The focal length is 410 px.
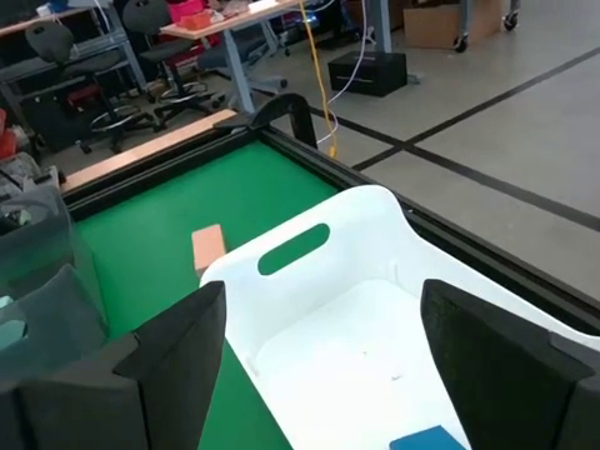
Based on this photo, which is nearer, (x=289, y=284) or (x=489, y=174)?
(x=289, y=284)

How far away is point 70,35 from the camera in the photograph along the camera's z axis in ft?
10.088

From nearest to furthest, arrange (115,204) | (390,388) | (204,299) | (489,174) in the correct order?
(204,299), (390,388), (115,204), (489,174)

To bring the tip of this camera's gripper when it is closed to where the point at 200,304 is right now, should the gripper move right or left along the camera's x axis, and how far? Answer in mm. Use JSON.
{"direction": "left", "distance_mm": 27}

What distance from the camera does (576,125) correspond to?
2030mm

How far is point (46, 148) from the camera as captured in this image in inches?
133.95

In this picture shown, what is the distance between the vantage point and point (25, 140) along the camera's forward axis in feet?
10.315

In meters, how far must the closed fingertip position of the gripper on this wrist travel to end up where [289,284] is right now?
0.168

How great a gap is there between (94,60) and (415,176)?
2.888m

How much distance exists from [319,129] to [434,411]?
2.498m

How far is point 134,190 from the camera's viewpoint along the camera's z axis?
52.2cm

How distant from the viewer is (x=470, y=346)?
0.083 m

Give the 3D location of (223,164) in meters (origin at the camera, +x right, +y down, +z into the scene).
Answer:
(-0.104, -0.081, 0.541)

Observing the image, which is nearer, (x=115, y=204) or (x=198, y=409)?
(x=198, y=409)

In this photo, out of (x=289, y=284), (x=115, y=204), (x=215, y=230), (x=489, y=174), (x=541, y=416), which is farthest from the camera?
(x=489, y=174)

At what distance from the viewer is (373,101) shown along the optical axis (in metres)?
2.805

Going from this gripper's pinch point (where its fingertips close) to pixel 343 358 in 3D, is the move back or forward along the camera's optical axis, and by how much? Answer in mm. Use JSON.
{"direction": "forward", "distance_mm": 153}

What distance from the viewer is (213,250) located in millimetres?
365

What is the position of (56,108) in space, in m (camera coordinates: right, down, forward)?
(-2.035, -0.978, 3.282)

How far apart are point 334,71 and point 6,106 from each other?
272.1cm

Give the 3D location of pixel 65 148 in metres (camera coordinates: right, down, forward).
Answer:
(-2.047, -0.672, 3.432)

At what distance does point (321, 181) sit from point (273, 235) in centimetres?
20.5

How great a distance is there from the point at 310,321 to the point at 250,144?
1.139 ft

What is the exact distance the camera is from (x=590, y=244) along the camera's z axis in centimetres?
140.9

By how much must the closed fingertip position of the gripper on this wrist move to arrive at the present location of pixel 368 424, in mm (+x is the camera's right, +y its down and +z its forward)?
(32, 92, 116)

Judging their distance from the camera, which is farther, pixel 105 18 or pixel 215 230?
pixel 105 18

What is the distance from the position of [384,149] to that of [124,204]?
190.5 cm
